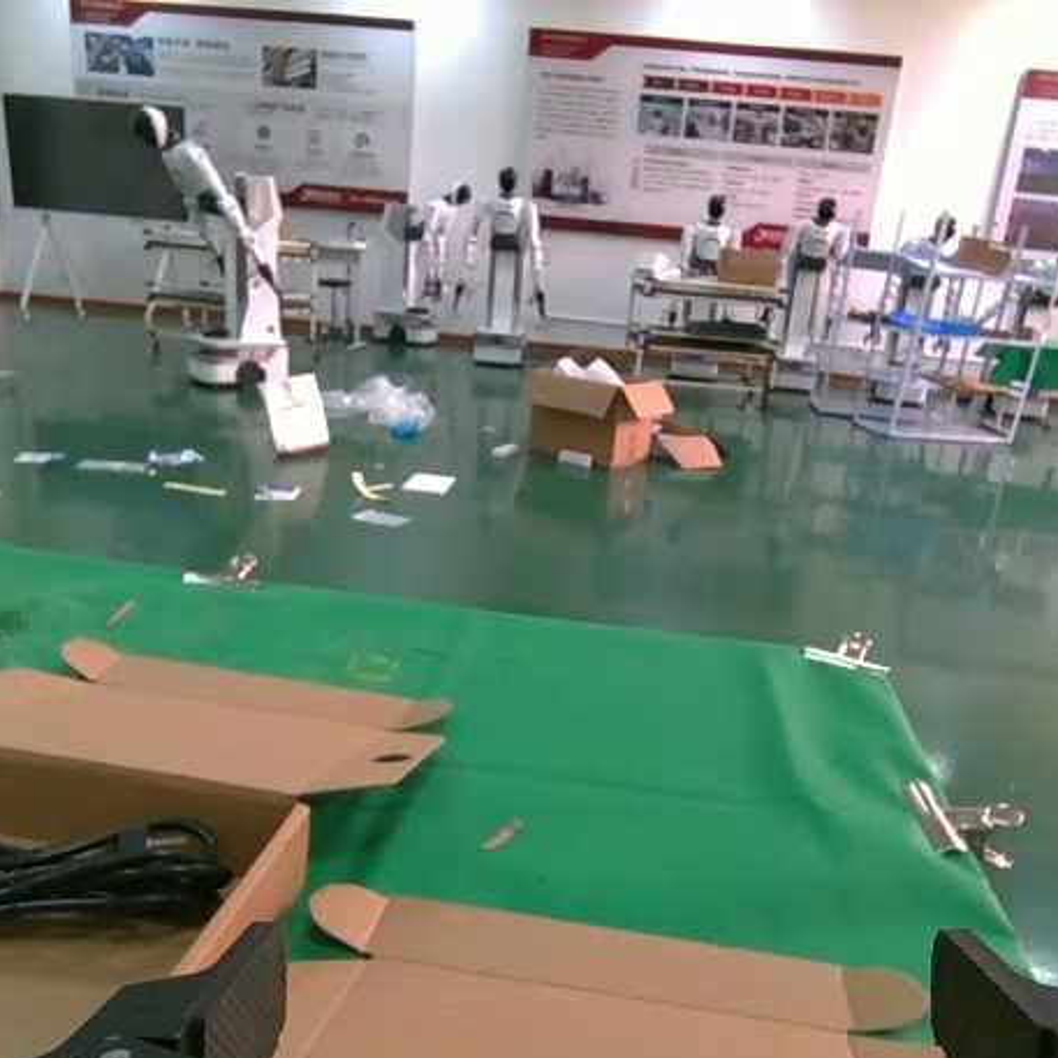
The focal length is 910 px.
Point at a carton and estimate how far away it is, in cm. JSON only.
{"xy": [600, 417], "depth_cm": 452.7}
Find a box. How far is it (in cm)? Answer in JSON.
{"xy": [19, 751], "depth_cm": 50.1}
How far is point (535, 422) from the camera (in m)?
4.750
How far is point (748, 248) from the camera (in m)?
6.504
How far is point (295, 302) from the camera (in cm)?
689.3
